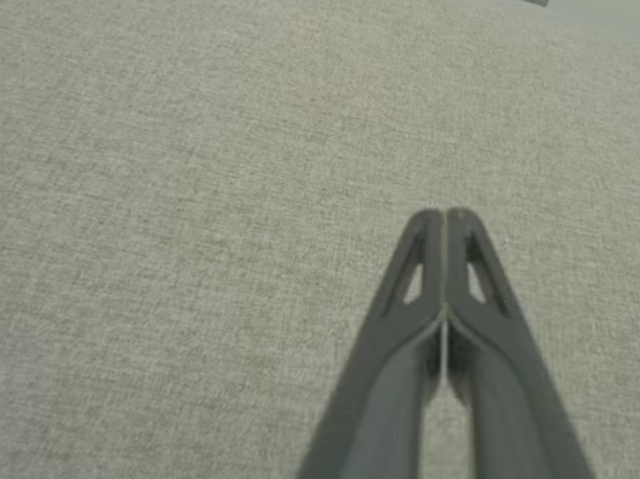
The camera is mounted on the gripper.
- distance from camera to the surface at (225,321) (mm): 178
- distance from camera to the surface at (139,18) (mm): 275
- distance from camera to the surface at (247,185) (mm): 212
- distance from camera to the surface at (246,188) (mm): 211
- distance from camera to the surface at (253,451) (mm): 157
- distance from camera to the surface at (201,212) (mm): 202
